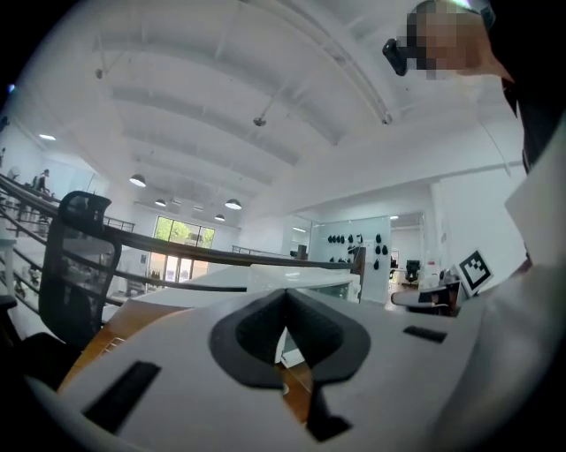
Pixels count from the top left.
**Question:** I need to know if point (225, 111) is closer than 5 m to the camera.
[A] Yes [B] No
**Answer:** A

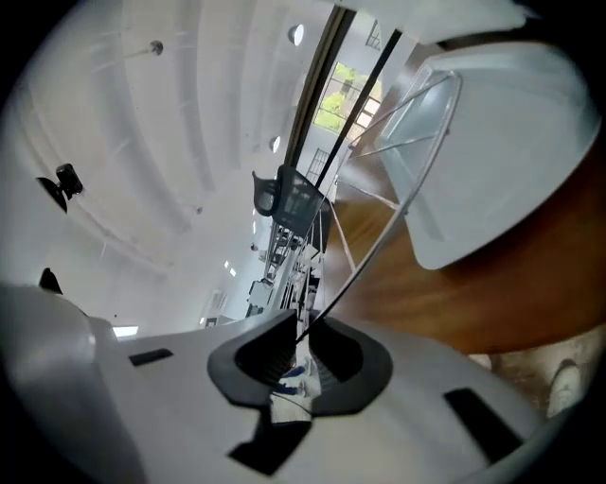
**Question:** I need to know if point (219, 160) is closer than 2 m to the camera.
[A] No [B] Yes
**Answer:** A

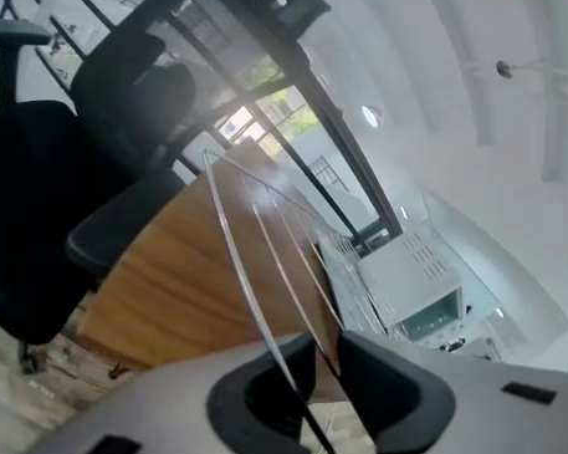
**Question:** I need to know if point (277, 88) is closer than 0.76 m to the camera.
[A] No [B] Yes
**Answer:** B

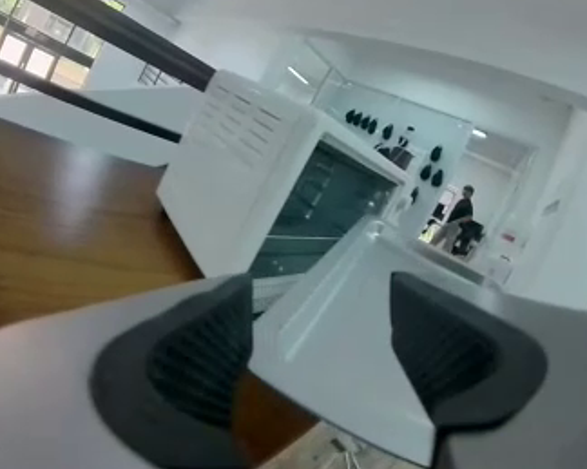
**Question:** I need to know if point (408, 138) is closer than 6 m to the camera.
[A] No [B] Yes
**Answer:** B

